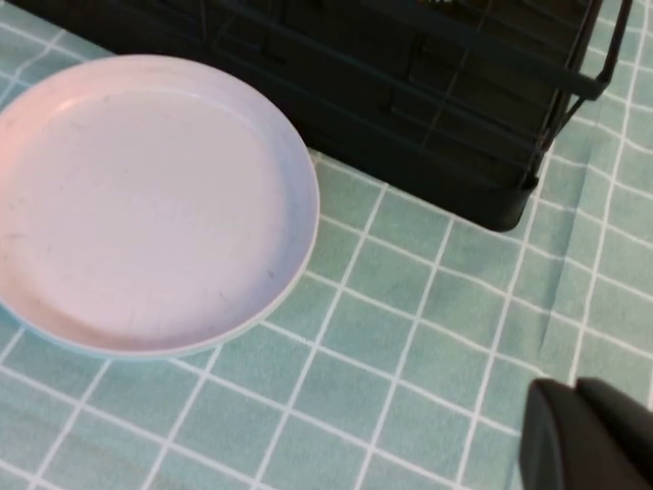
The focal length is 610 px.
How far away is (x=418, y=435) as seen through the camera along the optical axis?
348mm

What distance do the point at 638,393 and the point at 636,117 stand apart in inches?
8.97

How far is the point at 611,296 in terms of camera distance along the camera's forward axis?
1.350ft

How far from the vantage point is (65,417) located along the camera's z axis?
32.3cm

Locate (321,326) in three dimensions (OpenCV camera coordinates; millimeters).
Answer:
(2, 44, 367)

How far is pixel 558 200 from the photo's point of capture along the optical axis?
44.1cm

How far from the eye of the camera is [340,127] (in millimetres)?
403

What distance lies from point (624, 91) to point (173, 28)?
356mm

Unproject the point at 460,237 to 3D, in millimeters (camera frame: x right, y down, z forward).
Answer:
(95, -10, 412)

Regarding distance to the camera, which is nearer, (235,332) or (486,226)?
(235,332)

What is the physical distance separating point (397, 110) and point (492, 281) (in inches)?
5.31

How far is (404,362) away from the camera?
0.36 meters

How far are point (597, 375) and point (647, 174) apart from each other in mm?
175

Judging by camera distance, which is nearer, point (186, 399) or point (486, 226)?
point (186, 399)

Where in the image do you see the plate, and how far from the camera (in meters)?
[144, 199], 0.374 meters

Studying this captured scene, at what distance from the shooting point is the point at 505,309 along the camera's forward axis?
1.289 feet

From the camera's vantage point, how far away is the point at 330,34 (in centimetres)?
45.2
